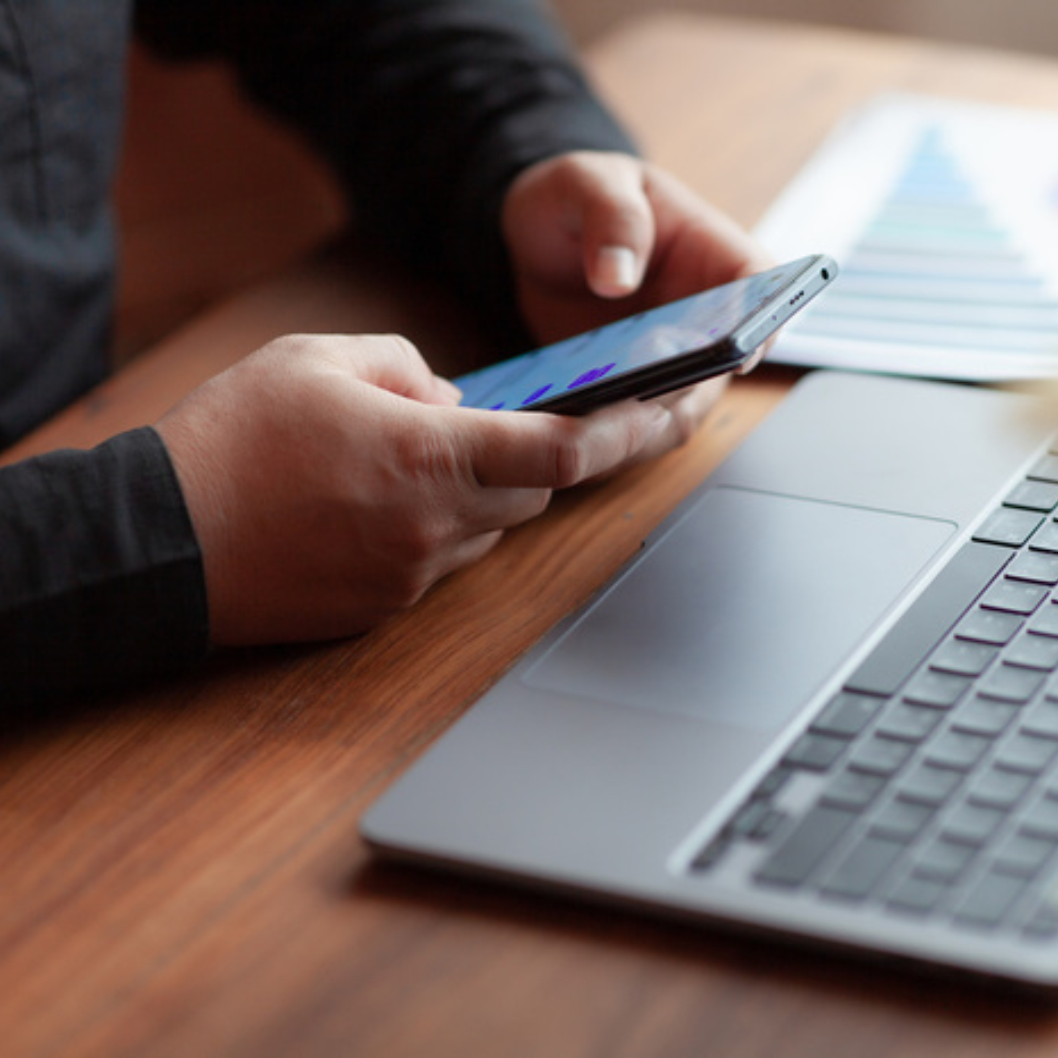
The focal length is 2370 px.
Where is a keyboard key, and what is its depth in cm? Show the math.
Location: (929, 618)
Edge pixels: (863, 689), (995, 548)
Apparent size = sqrt((995 - 863)^2 + (689 - 548)^2) = 193 px
Real size ≈ 6.1 cm
Depth = focal length * real size / apparent size = 2370 * 6.1 / 193 = 74.9 cm
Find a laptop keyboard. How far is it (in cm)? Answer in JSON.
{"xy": [1002, 695], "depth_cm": 70.9}
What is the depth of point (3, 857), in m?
0.71
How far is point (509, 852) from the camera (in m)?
0.68
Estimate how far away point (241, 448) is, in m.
0.78
